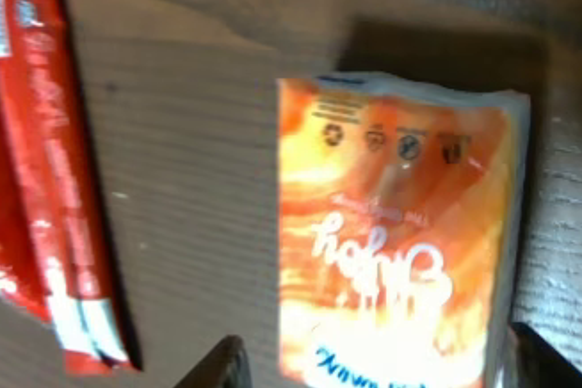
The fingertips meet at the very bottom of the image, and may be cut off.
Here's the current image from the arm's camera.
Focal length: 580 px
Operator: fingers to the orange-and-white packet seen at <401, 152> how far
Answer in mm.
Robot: approximately 42 millimeters
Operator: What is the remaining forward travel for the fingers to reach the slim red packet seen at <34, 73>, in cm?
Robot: approximately 10.2 centimeters
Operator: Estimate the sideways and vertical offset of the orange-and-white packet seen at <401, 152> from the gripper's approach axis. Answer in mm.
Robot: 7 millimeters to the right, 28 millimeters up
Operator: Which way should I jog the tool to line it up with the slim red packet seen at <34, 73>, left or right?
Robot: left
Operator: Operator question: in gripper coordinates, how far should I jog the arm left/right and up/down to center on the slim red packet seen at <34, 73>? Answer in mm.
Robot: 102 millimeters to the left, 24 millimeters up
